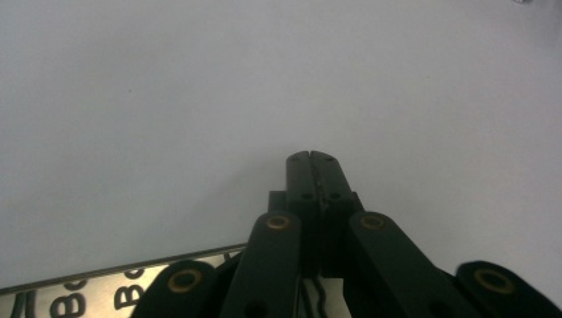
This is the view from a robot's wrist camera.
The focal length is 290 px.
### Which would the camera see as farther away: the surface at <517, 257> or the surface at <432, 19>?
The surface at <432, 19> sits farther back.

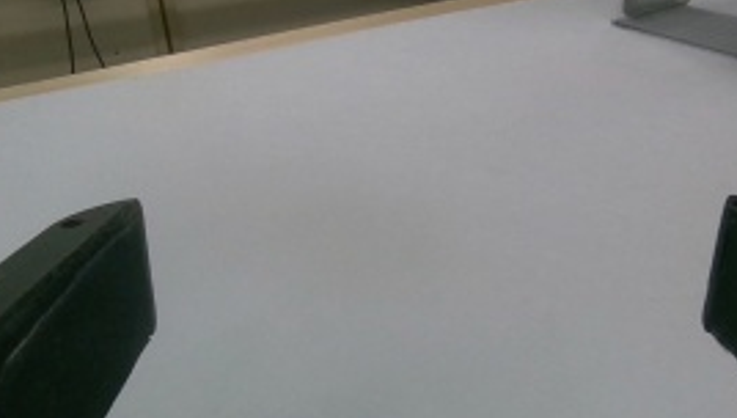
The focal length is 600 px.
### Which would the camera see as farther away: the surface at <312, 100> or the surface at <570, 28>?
The surface at <570, 28> sits farther back.

